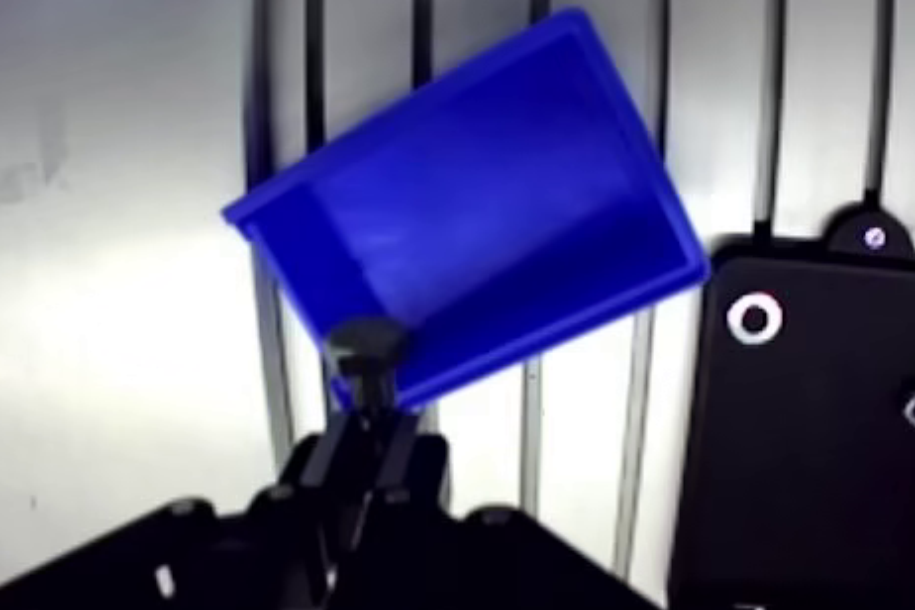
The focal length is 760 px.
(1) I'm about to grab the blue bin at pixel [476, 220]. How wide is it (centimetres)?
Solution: 10.1 cm
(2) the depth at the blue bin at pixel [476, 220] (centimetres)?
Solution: 33.0 cm
